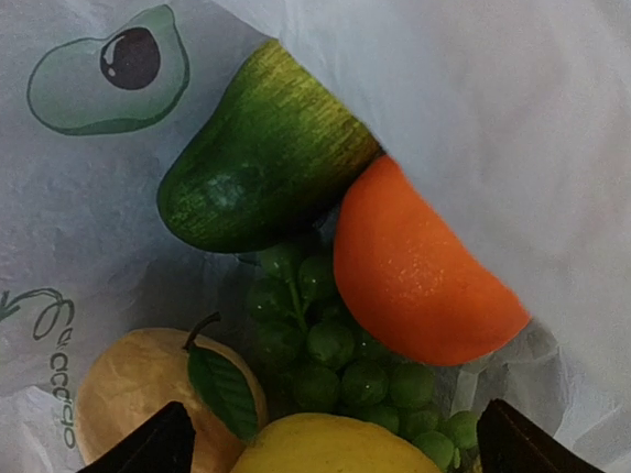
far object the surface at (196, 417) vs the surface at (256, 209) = the surface at (256, 209)
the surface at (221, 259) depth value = 16.2 cm
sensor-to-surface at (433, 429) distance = 13.6 cm
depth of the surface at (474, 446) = 14.1 cm
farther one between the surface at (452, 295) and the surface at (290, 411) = the surface at (290, 411)
